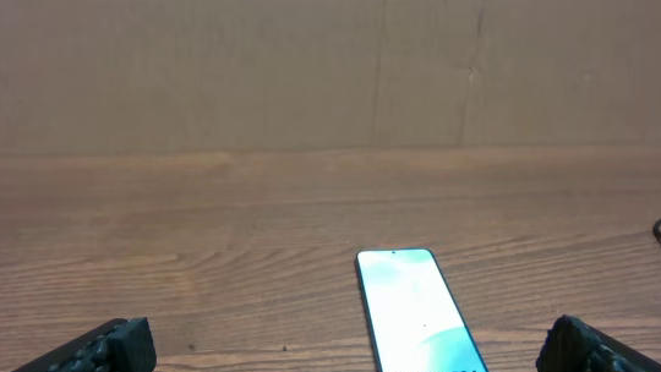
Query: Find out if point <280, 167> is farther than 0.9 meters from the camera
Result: No
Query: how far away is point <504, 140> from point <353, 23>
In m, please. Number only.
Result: 0.316
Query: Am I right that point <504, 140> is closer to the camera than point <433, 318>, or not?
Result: No
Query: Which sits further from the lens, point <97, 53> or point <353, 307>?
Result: point <97, 53>
